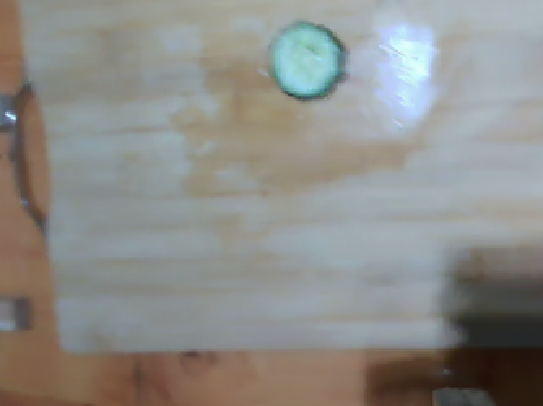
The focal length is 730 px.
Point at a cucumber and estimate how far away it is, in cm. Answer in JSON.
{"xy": [306, 62], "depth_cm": 39.3}
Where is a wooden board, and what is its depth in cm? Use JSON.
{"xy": [293, 234], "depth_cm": 42.2}
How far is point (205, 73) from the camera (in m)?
0.417
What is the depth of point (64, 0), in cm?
42.6
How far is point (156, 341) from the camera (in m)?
0.446
